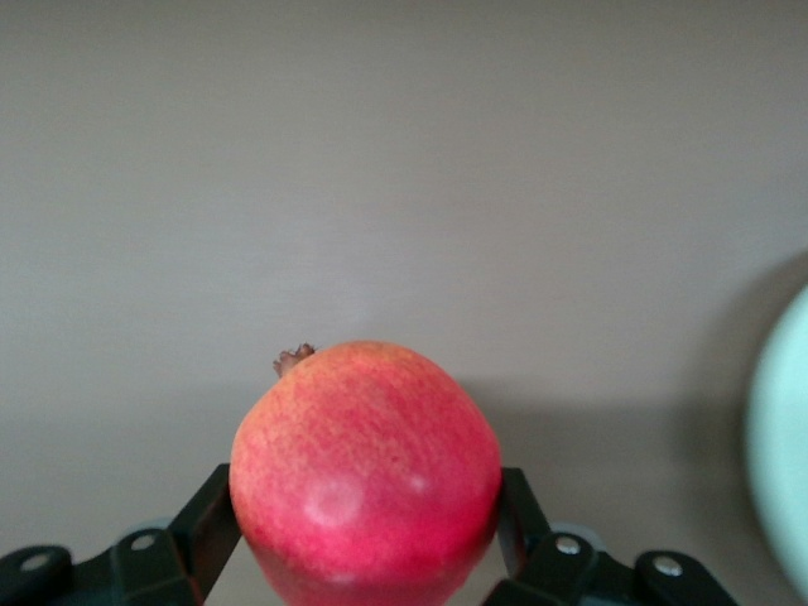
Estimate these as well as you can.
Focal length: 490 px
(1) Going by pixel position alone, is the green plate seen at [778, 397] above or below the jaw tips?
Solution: above
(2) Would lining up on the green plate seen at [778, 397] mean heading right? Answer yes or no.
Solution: yes
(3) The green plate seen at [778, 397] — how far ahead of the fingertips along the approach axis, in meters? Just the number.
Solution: 0.078
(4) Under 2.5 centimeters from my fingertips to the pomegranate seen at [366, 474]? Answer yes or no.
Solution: no
